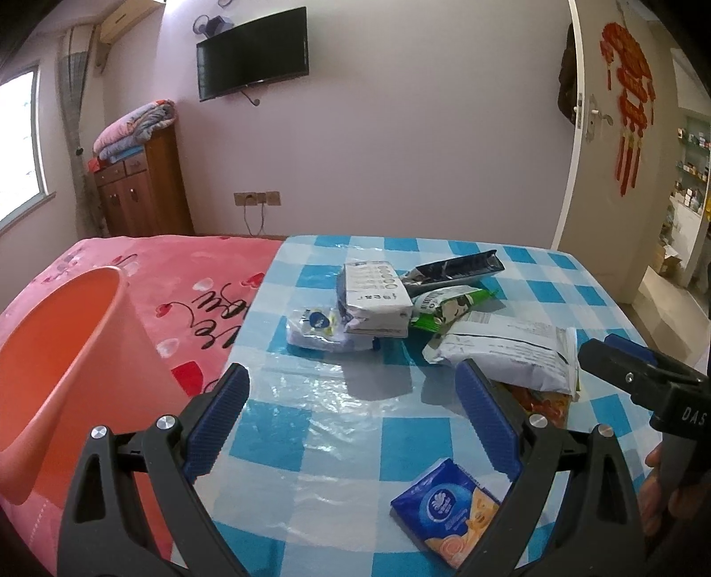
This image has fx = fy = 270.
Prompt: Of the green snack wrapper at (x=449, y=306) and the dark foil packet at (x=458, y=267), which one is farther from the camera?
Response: dark foil packet

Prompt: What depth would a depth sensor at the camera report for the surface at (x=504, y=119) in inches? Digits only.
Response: 39.4

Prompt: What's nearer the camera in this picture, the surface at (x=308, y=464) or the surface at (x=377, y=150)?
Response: surface at (x=308, y=464)

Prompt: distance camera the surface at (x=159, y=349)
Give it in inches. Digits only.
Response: 15.8

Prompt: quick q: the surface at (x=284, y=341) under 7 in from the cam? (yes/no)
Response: No.

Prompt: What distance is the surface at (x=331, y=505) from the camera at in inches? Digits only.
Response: 5.6

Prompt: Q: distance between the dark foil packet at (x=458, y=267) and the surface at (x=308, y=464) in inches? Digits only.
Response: 10.1

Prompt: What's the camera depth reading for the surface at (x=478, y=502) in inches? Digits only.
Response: 5.0

